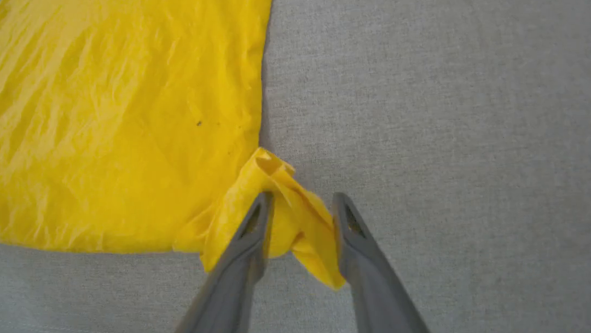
Let me check the distance from point <152, 72> to point <501, 46>.
A. 38.5 centimetres
B. 14.9 centimetres
C. 61.8 centimetres
D. 24.0 centimetres
D

What's the camera depth reading for point <114, 165>?
A. 18.9 centimetres
B. 4.6 centimetres
C. 38.5 centimetres
D. 9.3 centimetres
A

Is point <501, 46> nearer the camera than point <152, 72>, or is it the reverse?
A. point <152, 72>
B. point <501, 46>
B

How far from the camera would you say point <357, 26> is?
A. 18.5 centimetres
B. 38.2 centimetres
C. 79.1 centimetres
A

What's the range from the camera to point <355, 147>?
A. 16.7 centimetres
B. 25.5 centimetres
C. 10.9 centimetres
A

From where the camera stands, is point <423, 132> or point <70, 267> closer?
A. point <423, 132>
B. point <70, 267>
A

What distance separates point <114, 165> from point <423, 132>?
A. 5.5 centimetres
B. 20.7 centimetres
C. 40.1 centimetres
D. 10.7 centimetres
B

What's the 3D distance point <357, 26> to point <70, 267>?
A. 38.4 centimetres
B. 27.0 centimetres
B

